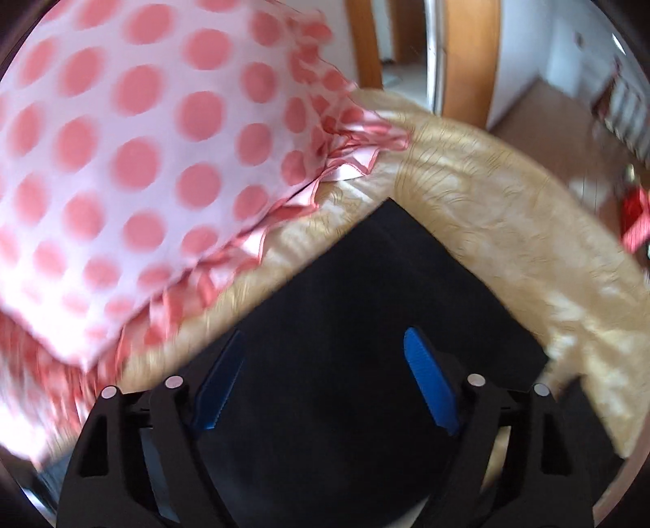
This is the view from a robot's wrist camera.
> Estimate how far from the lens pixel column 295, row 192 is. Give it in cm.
Along the camera's viewing axis, pixel column 295, row 192 is 17.5 centimetres out.
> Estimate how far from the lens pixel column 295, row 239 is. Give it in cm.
Along the camera's viewing axis, pixel column 295, row 239 is 17.5 centimetres out.
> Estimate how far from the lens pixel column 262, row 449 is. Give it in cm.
Along the camera's viewing axis, pixel column 262, row 449 is 11.4 centimetres out.
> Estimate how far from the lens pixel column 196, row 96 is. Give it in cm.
Along the camera's viewing axis, pixel column 196, row 96 is 8.9 centimetres out.
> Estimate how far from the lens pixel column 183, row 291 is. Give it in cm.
Along the camera's viewing axis, pixel column 183, row 291 is 16.5 centimetres out.
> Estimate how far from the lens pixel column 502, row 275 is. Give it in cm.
Along the camera's viewing axis, pixel column 502, row 275 is 13.3 centimetres out.
